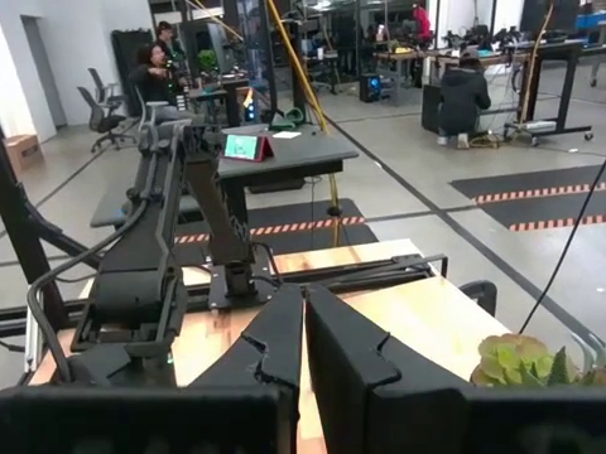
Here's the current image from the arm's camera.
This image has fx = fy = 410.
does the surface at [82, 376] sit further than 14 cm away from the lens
Yes.

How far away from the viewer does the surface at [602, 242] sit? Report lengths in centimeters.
Somewhere near 262.5 cm.

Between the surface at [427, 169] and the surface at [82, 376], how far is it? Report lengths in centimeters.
Straight line: 387.6 cm.

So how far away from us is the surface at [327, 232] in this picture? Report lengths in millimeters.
2839 mm from the camera.

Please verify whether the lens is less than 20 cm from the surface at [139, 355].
No.

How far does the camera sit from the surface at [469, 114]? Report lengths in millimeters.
Its depth is about 4294 mm.

